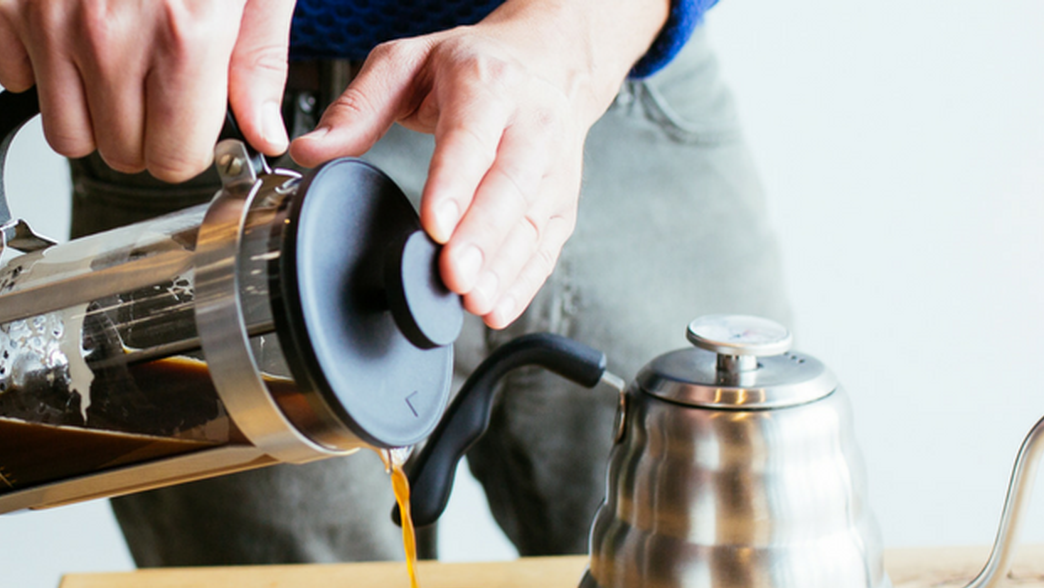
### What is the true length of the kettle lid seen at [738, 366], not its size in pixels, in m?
0.087 metres

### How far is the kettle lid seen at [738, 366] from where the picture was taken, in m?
0.781 metres

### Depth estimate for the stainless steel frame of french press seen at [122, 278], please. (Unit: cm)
61.4 centimetres

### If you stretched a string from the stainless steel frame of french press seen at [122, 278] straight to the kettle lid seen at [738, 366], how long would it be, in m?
0.316 metres

